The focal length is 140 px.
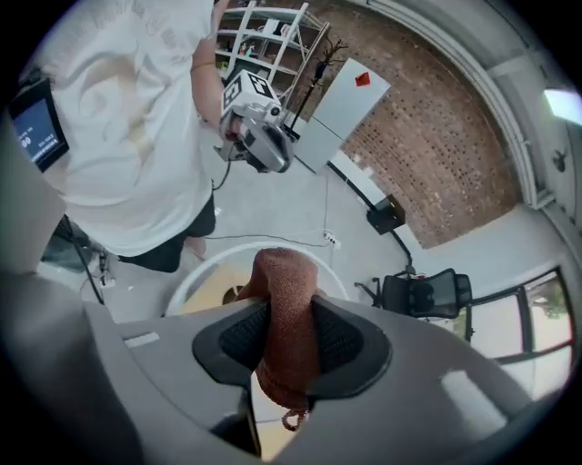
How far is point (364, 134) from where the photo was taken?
5.689 feet

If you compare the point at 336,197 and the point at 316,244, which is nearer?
the point at 316,244

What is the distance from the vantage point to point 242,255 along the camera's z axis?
1229 mm

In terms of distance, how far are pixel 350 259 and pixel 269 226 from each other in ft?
3.628

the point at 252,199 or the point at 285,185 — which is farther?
the point at 285,185

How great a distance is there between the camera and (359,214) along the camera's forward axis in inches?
84.06

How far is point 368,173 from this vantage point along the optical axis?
206.5cm

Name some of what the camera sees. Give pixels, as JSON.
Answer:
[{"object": "cloth", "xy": [284, 300]}]

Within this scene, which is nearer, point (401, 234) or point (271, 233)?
point (271, 233)

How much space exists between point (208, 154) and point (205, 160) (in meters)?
0.104

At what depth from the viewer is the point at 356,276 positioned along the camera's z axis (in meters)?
1.606

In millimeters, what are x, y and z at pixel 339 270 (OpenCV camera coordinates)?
(555, 494, 1541)

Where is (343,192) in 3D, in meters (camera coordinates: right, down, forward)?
(0.841, -0.592, 2.172)

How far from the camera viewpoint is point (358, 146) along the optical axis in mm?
1897

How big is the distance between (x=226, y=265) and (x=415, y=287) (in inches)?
73.57

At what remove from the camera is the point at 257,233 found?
1.330m

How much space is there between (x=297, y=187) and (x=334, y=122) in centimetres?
95.3

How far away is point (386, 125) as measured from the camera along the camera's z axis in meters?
1.462
